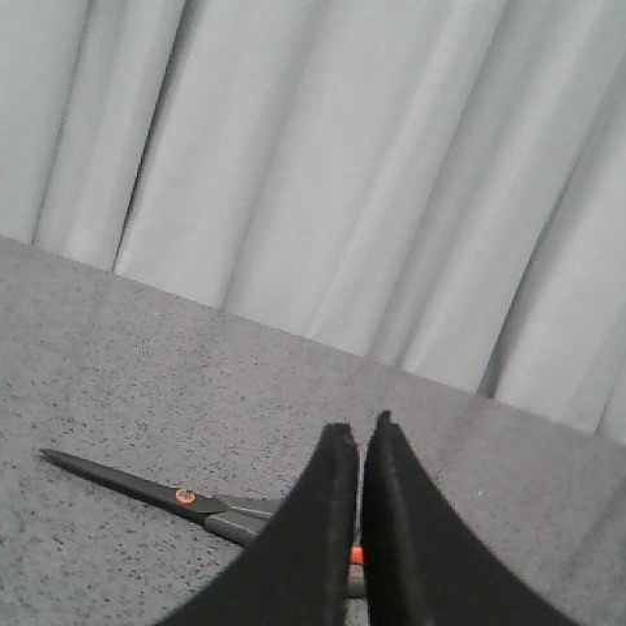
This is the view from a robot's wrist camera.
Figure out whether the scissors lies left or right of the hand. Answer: Left
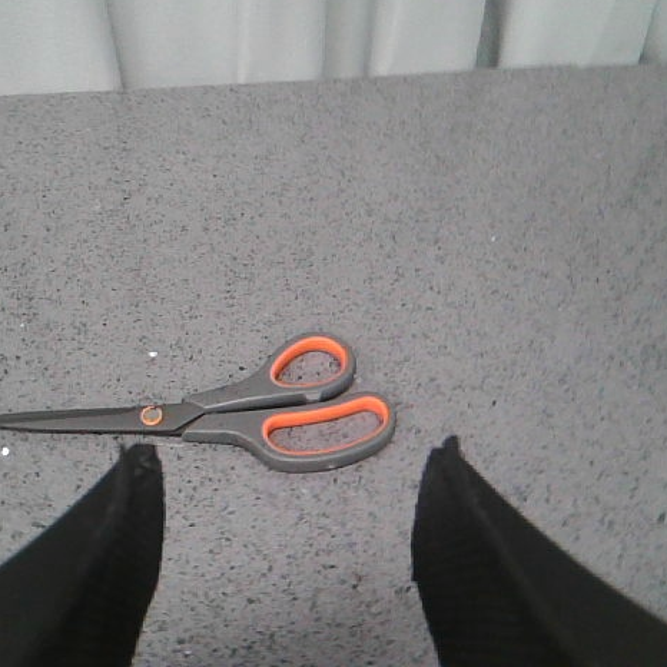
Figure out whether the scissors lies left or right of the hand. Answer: Left
